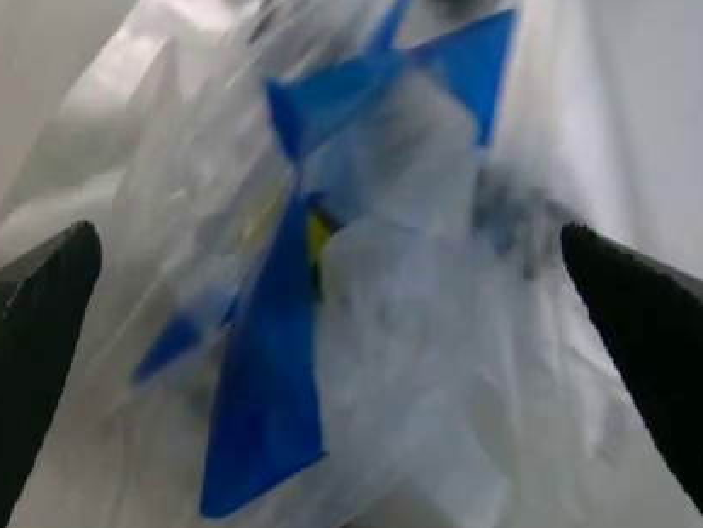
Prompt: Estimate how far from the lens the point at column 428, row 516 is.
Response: 26.3 centimeters

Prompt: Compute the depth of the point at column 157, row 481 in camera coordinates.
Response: 32.8 centimeters

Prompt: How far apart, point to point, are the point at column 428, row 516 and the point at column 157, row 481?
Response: 16.6 centimeters

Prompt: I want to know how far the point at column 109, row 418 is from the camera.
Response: 33.0 centimeters

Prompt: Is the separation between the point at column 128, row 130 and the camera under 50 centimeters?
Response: Yes

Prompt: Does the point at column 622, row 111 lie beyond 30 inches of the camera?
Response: No

